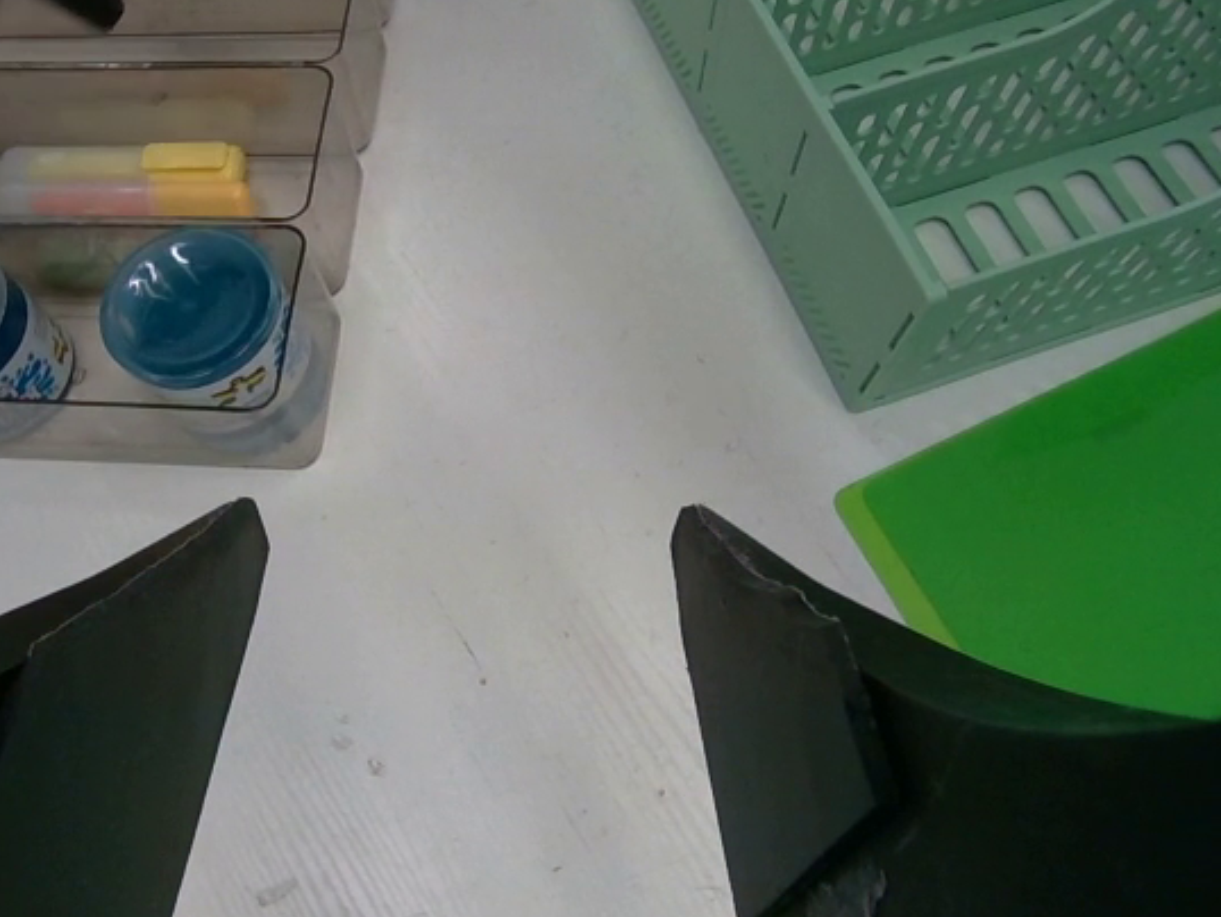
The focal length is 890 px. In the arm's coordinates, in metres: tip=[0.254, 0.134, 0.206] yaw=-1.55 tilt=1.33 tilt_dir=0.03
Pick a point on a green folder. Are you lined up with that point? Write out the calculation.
Green folder: pixel (1051, 541)
Spot straight below the gripper: (513, 700)
Error right in the image ≈ 0.201 m
Error up in the image ≈ 0.055 m
Image right, in the arm's axes = (cos(yaw), sin(yaw)) = (cos(-1.55), sin(-1.55)) = (0.021, -1.000)
Image up, in the arm's axes = (-sin(yaw), cos(yaw)) = (1.000, 0.021)
Move = error right × image right + error up × image up = 0.201 × (0.021, -1.000) + 0.055 × (1.000, 0.021) = (0.059, -0.200) m
New position = tip + move = (0.254, 0.134) + (0.059, -0.200) = (0.313, -0.066) m
Length of the move = √(0.059² + (-0.200)²) = 0.209 m
Lined up (within 0.02 m)? 0.209 ≥ 0.02, so no
